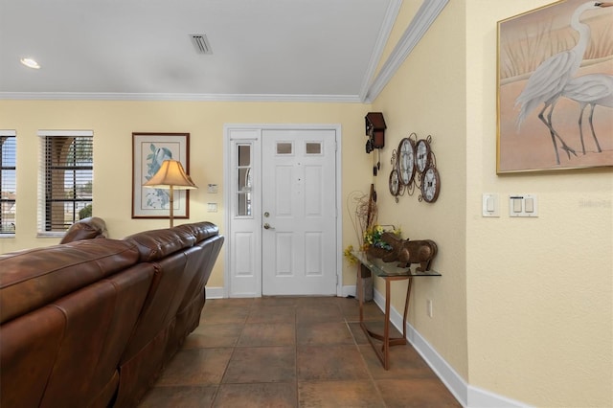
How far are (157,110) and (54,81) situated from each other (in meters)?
1.11

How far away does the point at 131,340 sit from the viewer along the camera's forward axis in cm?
124

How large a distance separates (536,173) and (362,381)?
5.15ft

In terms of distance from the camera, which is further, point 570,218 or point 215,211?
point 215,211

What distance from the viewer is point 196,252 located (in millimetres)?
1647

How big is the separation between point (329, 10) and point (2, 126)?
13.6 feet

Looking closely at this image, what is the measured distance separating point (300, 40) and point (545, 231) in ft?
8.22

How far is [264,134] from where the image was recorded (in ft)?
11.3

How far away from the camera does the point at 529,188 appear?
55.6 inches

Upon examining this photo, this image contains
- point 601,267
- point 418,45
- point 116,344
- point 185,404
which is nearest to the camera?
point 116,344

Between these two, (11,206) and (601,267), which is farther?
(11,206)

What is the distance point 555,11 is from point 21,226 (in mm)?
5289

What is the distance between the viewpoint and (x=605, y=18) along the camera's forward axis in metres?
1.22

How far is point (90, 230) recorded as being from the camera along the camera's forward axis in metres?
2.28

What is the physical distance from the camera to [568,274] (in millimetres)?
1318

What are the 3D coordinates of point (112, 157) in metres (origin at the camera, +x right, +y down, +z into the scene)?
(-2.42, -0.58, 3.40)

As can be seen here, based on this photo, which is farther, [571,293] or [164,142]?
[164,142]

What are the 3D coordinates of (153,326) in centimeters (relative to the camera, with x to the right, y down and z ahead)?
(-80, 64, 142)

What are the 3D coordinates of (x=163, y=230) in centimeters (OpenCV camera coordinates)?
(-79, 15, 150)

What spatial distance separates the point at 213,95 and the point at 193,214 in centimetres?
150

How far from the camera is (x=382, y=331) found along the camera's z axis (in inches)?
94.8

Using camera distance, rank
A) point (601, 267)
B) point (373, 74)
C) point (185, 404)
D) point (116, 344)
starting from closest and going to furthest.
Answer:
point (116, 344) → point (601, 267) → point (185, 404) → point (373, 74)

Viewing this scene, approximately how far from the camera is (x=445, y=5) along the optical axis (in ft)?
5.67
